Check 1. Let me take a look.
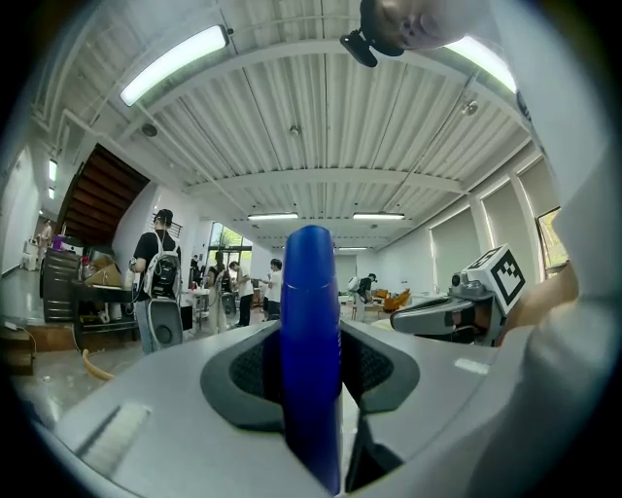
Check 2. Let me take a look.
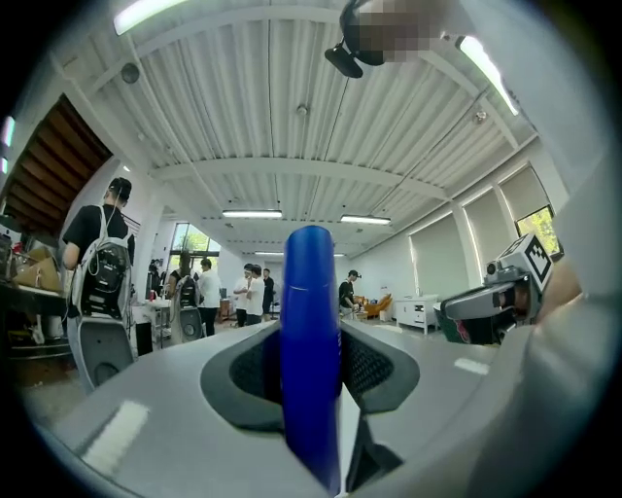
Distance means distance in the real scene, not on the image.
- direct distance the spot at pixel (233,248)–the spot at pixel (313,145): 4.69 m
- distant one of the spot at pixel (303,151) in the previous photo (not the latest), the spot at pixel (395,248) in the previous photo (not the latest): the spot at pixel (395,248) in the previous photo (not the latest)
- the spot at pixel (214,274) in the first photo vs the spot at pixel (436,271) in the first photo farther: the spot at pixel (436,271) in the first photo
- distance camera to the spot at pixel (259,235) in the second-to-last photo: 4.99 m
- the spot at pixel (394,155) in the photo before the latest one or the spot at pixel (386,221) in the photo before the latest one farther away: the spot at pixel (386,221) in the photo before the latest one
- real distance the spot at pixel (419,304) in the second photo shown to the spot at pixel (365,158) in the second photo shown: 3.22 m
